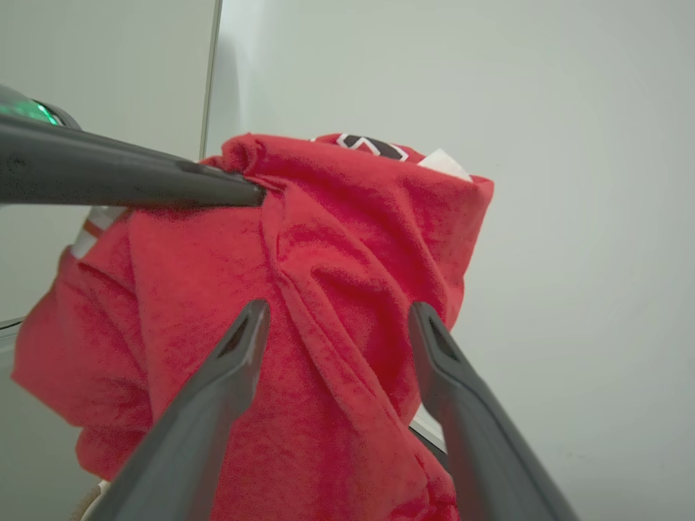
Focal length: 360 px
[request] How far is pixel (177, 175) from pixel (510, 137)?
[A] 290 millimeters [B] 839 millimeters [C] 589 millimeters [D] 413 millimeters
[reply] [C] 589 millimeters
[request] Quick one: pixel (177, 175) nearer the lens than pixel (597, 197)?
[A] Yes [B] No
[reply] [A] Yes
[request] Range to pixel (548, 372)?
[A] 350 millimeters [B] 558 millimeters
[reply] [B] 558 millimeters
